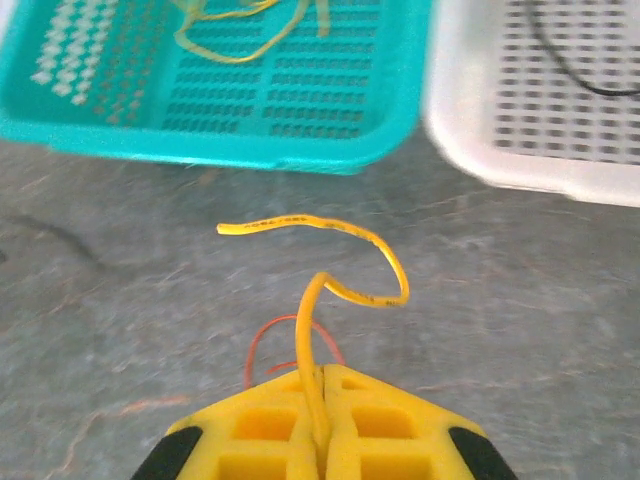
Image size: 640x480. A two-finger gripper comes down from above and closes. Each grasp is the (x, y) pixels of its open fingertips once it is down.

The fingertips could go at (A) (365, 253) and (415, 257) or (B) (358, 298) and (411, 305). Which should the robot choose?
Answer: B

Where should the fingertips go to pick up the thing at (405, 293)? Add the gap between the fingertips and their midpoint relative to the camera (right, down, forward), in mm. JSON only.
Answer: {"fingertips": [[352, 287], [420, 296]], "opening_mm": 44, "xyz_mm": [40, 36, 256]}

